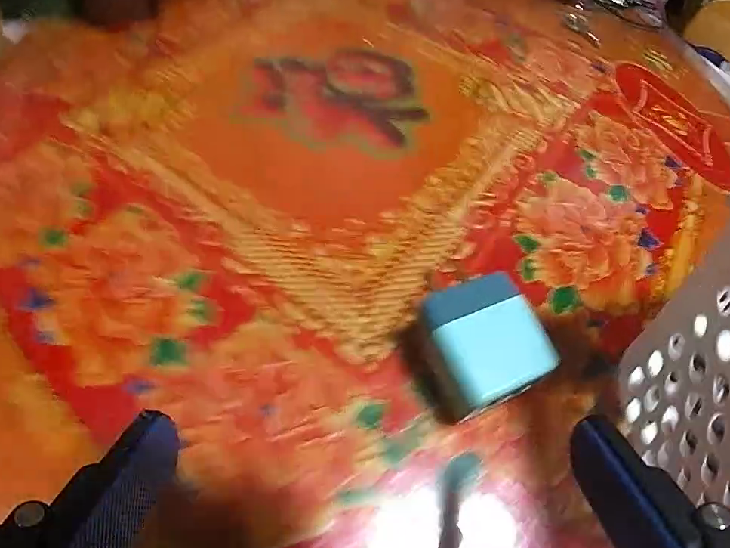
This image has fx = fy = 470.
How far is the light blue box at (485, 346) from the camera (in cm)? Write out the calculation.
Actual size ≈ 4.8 cm
Opposite edges: (457, 284), (509, 396)
Apparent size = √((509 - 457)² + (396 - 284)²) = 123 px
Depth = focal length · actual size / apparent size = 470 · 4.8 / 123 = 18.3 cm
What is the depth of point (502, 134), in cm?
29.0
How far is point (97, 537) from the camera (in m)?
0.065
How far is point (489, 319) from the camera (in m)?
0.175
